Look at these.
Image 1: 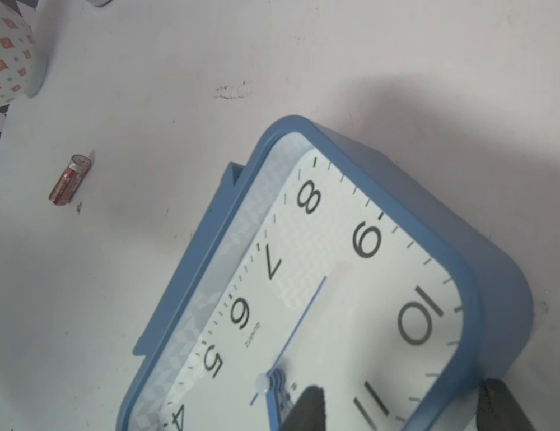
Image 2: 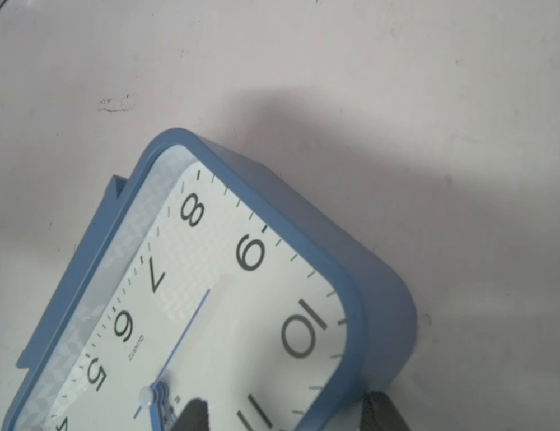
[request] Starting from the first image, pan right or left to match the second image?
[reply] right
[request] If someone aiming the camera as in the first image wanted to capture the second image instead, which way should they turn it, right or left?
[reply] right
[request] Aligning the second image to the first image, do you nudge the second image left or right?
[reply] right
